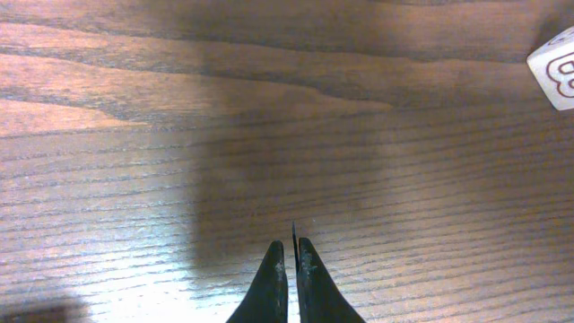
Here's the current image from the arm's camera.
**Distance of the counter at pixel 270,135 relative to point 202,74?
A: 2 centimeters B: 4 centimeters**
B

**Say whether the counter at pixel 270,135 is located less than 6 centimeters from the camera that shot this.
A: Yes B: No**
B

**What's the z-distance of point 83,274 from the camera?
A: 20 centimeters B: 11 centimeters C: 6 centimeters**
B

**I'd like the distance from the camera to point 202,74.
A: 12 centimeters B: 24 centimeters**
A

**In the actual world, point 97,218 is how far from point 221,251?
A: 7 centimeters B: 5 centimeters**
B

